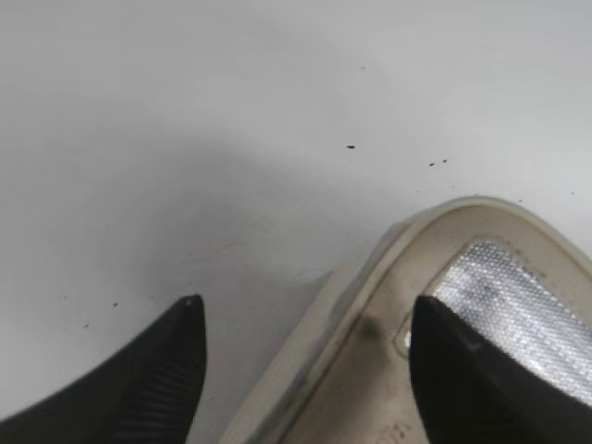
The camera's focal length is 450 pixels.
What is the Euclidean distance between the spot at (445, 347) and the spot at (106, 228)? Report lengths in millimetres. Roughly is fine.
269 mm
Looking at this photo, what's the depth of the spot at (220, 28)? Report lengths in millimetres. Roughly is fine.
340 mm
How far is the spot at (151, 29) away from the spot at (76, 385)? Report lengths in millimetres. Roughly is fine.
316 mm
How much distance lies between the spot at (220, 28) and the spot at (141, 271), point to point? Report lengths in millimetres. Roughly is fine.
186 mm
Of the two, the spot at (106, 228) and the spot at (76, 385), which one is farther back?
The spot at (106, 228)
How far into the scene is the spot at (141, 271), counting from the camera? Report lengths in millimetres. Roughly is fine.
304 mm
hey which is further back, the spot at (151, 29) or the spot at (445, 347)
The spot at (151, 29)
